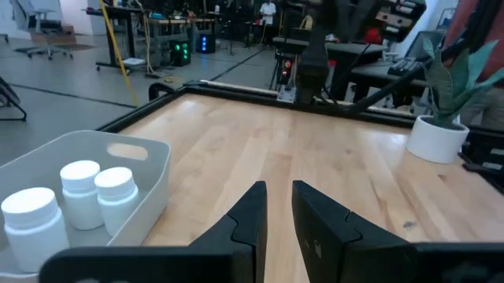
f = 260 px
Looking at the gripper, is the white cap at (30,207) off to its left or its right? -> left
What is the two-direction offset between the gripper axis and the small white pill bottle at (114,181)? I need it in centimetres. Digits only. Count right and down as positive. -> [-15.6, 7.1]
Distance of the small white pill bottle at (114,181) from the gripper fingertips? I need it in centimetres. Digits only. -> 21.9
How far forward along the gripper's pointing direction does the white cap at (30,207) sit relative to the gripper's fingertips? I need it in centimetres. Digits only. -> 8.7
